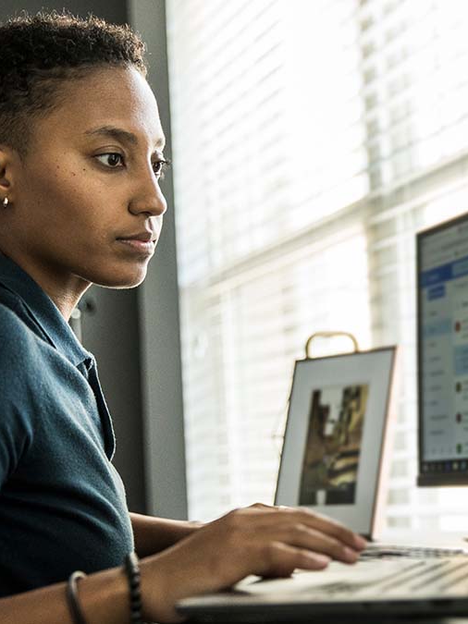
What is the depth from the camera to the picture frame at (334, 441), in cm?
171.8
